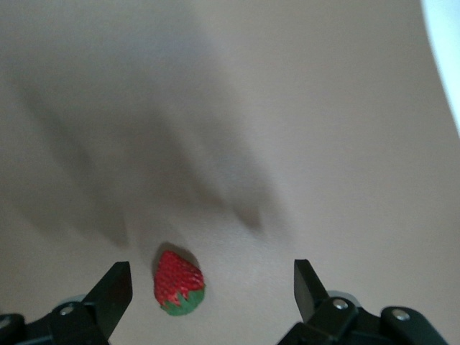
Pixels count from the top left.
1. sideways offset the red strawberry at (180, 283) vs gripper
It's 1.9 centimeters left.
